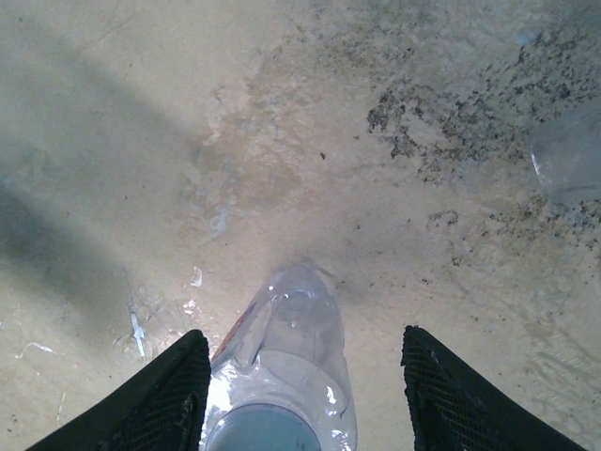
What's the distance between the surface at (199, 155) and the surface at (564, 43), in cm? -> about 27.6 centimeters
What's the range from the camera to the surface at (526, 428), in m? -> about 0.052 meters
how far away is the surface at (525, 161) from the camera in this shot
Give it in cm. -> about 26.2 centimeters
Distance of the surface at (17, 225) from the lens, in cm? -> about 28.1 centimeters
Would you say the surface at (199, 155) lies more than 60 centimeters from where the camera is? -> nope
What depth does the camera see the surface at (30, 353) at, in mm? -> about 280 millimeters
